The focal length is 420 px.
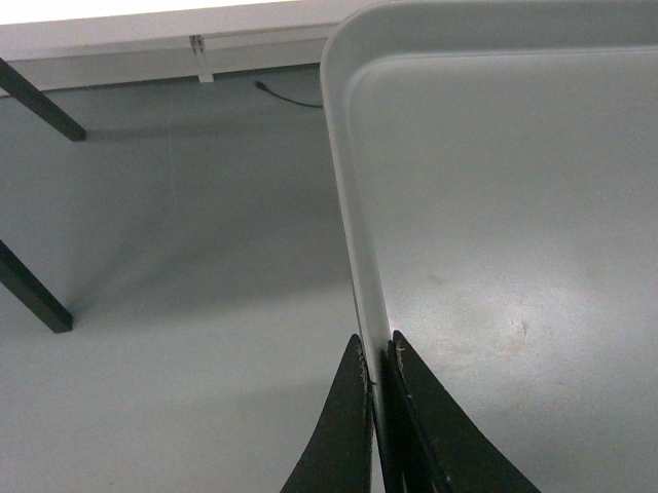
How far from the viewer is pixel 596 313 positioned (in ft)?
0.355

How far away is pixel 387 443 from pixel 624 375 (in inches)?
2.59

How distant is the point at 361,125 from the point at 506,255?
6.1cm

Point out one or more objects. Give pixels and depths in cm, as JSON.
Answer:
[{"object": "tray", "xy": [514, 205], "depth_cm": 12.3}]

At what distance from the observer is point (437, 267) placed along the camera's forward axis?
0.114m

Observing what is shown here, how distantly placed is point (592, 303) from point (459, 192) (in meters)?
0.048

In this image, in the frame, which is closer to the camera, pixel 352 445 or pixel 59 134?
pixel 352 445

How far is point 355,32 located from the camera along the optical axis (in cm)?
13.6

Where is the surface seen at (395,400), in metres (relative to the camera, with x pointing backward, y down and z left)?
(-0.084, 0.030, -0.012)

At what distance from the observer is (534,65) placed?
149 mm

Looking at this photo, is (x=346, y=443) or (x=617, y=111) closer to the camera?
(x=346, y=443)

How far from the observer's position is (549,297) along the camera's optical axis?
110 mm

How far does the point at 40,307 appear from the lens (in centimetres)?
84.3

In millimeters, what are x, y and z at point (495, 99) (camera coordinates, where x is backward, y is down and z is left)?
(-142, -53, -55)

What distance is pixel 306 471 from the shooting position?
6.0cm

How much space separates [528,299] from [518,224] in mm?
23

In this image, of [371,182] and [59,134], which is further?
[59,134]

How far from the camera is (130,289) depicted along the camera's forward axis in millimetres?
966
